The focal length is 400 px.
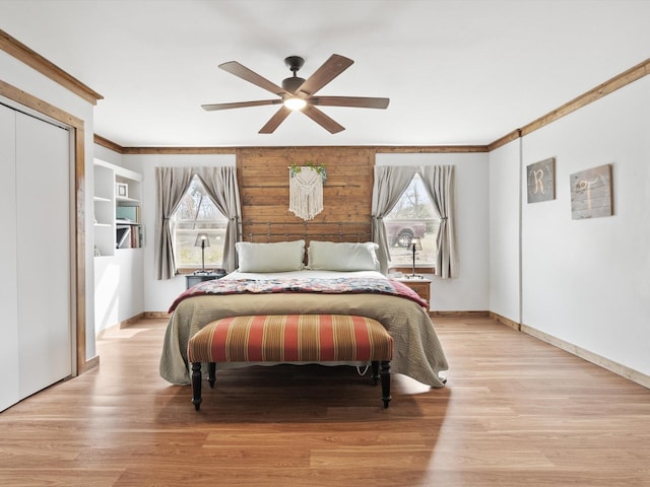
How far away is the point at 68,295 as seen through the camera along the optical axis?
3316 millimetres

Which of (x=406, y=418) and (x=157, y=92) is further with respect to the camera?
(x=157, y=92)

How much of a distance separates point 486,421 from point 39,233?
3.38 meters

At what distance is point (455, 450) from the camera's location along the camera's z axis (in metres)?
2.15

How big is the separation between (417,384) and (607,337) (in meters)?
1.75

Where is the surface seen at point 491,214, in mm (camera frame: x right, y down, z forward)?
(2323, -405, 5645)

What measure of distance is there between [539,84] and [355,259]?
254 cm

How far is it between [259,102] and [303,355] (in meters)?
1.84

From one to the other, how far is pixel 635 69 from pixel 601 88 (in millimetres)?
377

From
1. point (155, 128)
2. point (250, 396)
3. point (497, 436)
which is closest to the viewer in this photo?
point (497, 436)

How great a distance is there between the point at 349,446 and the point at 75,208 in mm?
2862

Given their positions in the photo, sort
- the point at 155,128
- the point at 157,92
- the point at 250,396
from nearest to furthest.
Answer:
the point at 250,396
the point at 157,92
the point at 155,128

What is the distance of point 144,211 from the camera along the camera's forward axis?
5.66 metres

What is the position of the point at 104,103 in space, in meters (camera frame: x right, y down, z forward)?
(-2.11, -1.33, 3.85)

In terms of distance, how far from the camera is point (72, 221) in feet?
11.0

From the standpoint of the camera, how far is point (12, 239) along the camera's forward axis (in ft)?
9.06

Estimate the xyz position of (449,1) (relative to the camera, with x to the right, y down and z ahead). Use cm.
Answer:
(69, -134, 222)

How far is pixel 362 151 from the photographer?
5652 millimetres

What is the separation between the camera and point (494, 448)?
2.16m

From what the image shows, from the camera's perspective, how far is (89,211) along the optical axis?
3.57 m

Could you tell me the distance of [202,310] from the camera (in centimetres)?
299

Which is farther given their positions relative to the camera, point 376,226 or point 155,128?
point 376,226

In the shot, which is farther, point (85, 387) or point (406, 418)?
point (85, 387)
